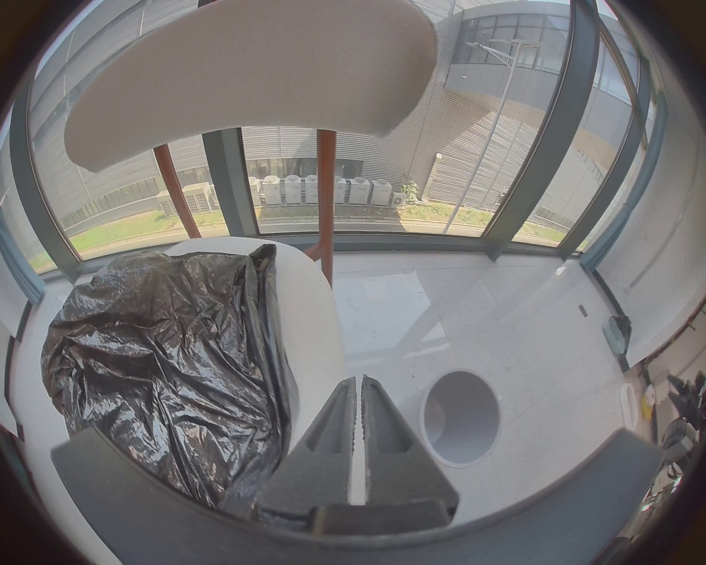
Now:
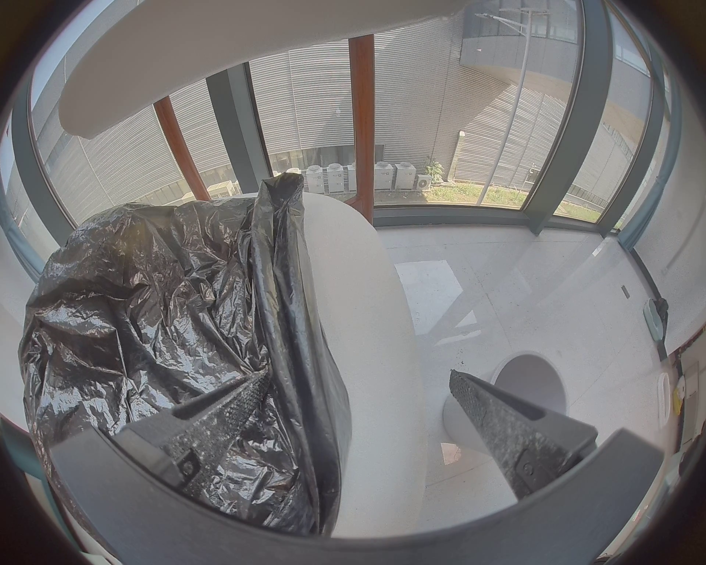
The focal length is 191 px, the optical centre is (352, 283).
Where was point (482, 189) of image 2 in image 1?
[453, 210]
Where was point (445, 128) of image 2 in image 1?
[421, 152]
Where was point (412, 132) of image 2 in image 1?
[389, 153]
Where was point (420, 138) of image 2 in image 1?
[397, 159]
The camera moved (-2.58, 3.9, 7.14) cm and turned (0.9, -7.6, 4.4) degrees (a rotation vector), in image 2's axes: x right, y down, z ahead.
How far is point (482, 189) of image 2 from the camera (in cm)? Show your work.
Match in image 1: (453, 210)
Lens distortion: too large to triangulate
Depth ≈ 75.9 cm
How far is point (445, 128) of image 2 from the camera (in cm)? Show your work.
Match in image 1: (421, 152)
Lens distortion: too large to triangulate
Depth ≈ 55.3 cm
